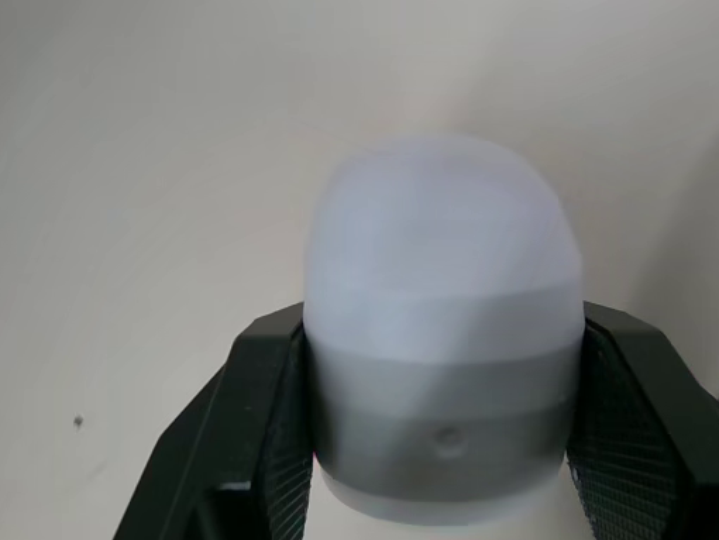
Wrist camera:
whether the point at [688, 175] is farther from the viewer than the point at [481, 178]
Answer:
yep
what is distance between the point at [312, 317] and the point at [688, 175]
Tell me briefly.
Answer:
Somewhere around 7.9cm.
Could you check if the point at [312, 317] is closer to the camera than 19cm?
Answer:
yep
From where this photo was taken, how far away is the point at [604, 410]? Tell me briefly.
Answer:
Looks like 7.1cm.
Find the real distance, not the image one, between the point at [529, 378] and the point at [604, 410]. Tell me briefly.
Answer:
Roughly 1.1cm.
